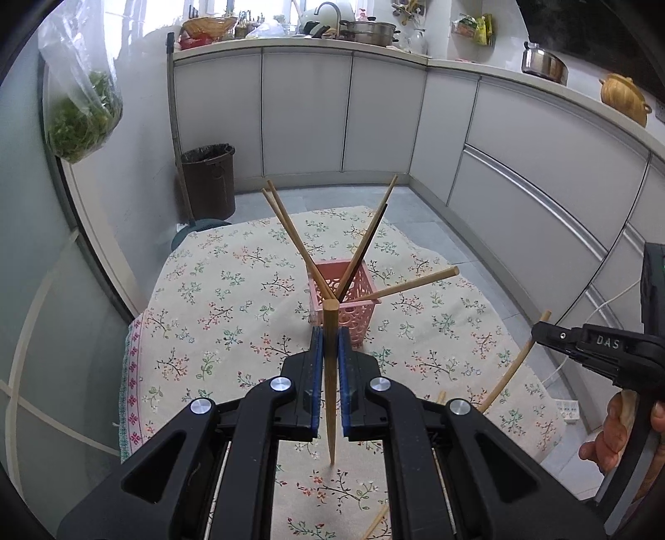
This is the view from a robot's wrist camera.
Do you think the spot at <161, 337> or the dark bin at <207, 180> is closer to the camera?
spot at <161, 337>
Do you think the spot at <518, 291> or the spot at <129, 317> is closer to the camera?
spot at <129, 317>
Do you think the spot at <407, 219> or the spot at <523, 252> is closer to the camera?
spot at <523, 252>
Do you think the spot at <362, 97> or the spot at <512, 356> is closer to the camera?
spot at <512, 356>
